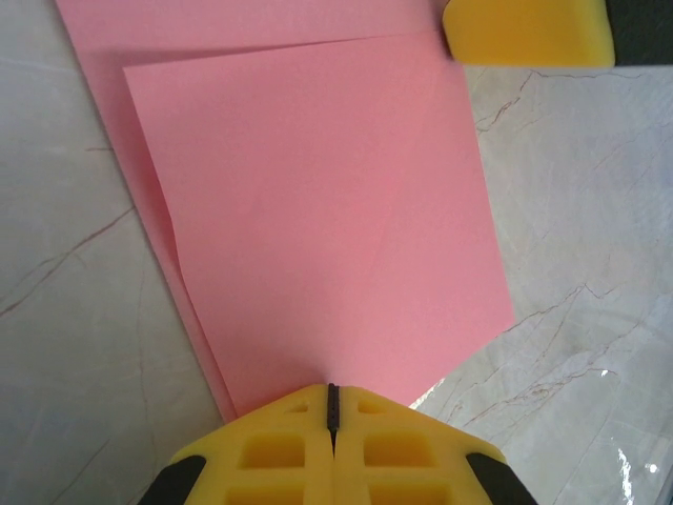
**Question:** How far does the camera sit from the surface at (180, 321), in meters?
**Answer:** 0.076 meters

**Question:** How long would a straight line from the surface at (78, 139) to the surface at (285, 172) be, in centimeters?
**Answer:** 3.7 centimeters

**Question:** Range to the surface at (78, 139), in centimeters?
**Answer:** 6.5 centimeters

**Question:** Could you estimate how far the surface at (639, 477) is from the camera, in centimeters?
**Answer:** 21.4 centimeters

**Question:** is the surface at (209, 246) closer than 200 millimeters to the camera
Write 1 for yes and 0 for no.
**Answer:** 1

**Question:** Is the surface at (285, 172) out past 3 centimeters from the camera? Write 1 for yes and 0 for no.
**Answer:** 1

